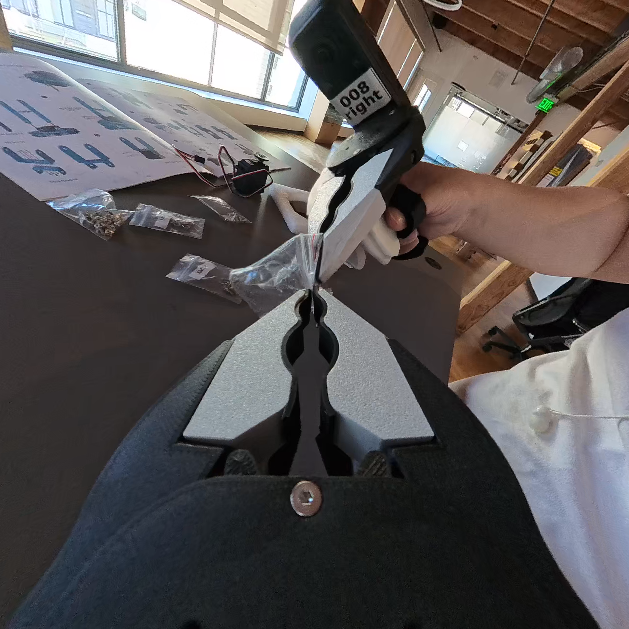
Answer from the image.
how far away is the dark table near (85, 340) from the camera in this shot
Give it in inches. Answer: 6.2
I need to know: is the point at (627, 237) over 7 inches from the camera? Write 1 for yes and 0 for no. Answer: 1
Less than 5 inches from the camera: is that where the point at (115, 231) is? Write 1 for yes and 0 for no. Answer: 0
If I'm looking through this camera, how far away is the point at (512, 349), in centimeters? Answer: 238.0
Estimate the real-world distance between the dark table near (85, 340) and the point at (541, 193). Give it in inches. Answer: 15.1
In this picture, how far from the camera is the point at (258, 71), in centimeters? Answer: 425.0
